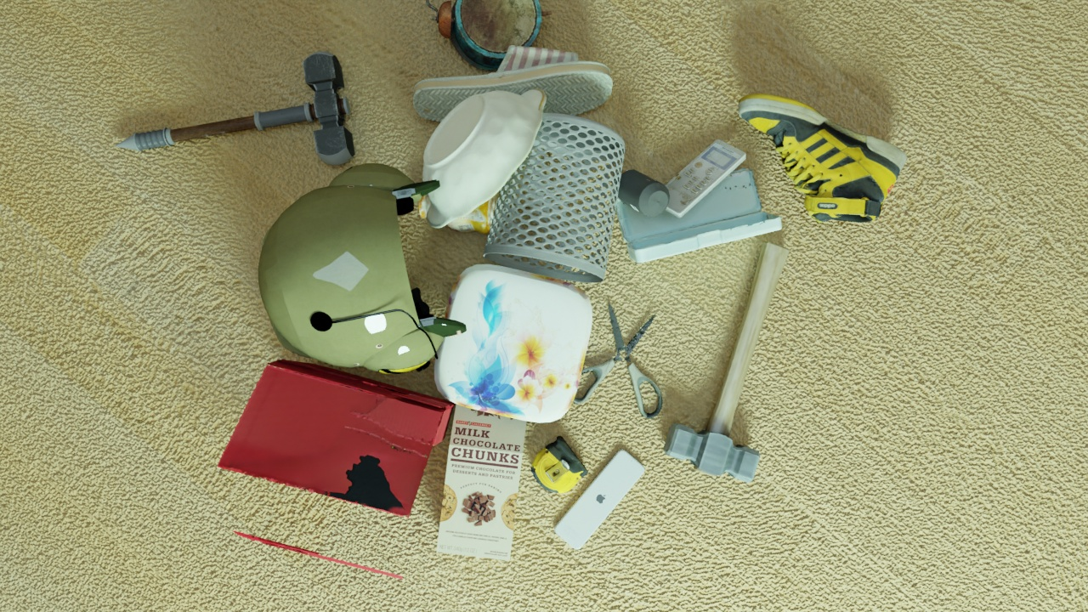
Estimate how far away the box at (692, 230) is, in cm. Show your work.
Edge pixels: (629, 255), (780, 218)
Real span across the line of sight ≈ 20.8 cm
Span in the image = √((780 - 629)² + (255 - 218)²) = 155 px
Focal length ≈ 780 px
Depth = focal length × real span / span in the image = 780 × 20.8 / 155 = 104.7 cm
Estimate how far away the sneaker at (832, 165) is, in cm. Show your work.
Edge pixels: (738, 108), (896, 181)
Real span across the line of sight ≈ 23.1 cm
Span in the image = √((896 - 738)² + (181 - 108)²) = 174 px
Depth = focal length × real span / span in the image = 780 × 23.1 / 174 = 103.6 cm
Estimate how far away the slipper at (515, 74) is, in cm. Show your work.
Edge pixels: (414, 89), (611, 77)
Real span across the line of sight ≈ 26.1 cm
Span in the image = √((611 - 414)² + (89 - 77)²) = 197 px
Depth = focal length × real span / span in the image = 780 × 26.1 / 197 = 103.3 cm
